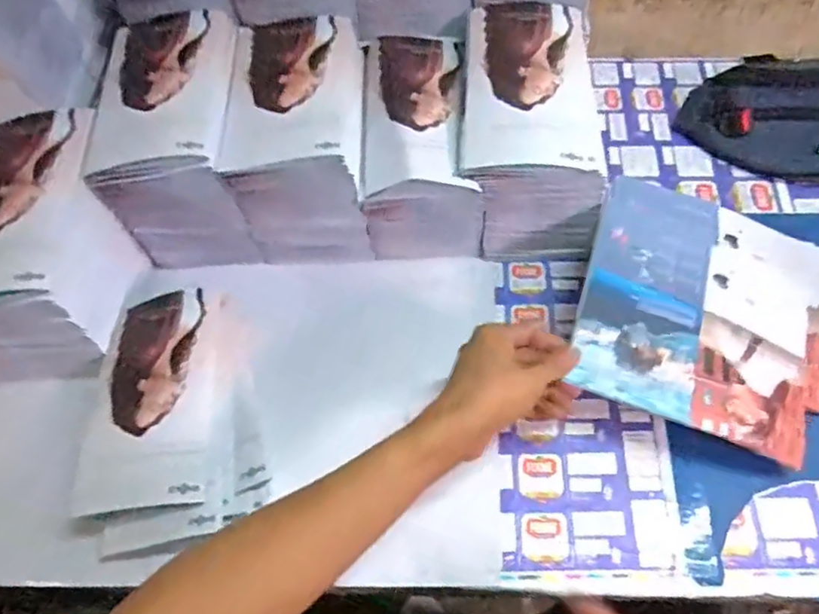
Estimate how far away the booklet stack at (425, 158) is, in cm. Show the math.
Opposite edges: (422, 38), (422, 258)
Physical size ~ 21.3 cm
Size in pixels = 258 - 38 = 220 px
Focal length ~ 600 px
Depth = focal length * physical size / size in pixels = 600 * 21.3 / 220 = 58.1 cm
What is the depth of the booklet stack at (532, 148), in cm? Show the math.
Opposite edges: (532, 3), (532, 259)
Physical size ~ 24.4 cm
Size in pixels = 259 - 3 = 256 px
Depth = focal length * physical size / size in pixels = 600 * 24.4 / 256 = 57.2 cm
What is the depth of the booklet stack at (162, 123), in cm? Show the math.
Opposite edges: (155, 17), (183, 267)
Physical size ~ 23.8 cm
Size in pixels = sqrt((183 - 155)**2 + (267 - 17)**2) = 252 px
Depth = focal length * physical size / size in pixels = 600 * 23.8 / 252 = 56.7 cm
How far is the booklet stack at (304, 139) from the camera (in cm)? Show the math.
Opposite edges: (286, 21), (298, 262)
Physical size ~ 22.8 cm
Size in pixels = sqrt((298 - 286)**2 + (262 - 21)**2) = 241 px
Depth = focal length * physical size / size in pixels = 600 * 22.8 / 241 = 56.8 cm
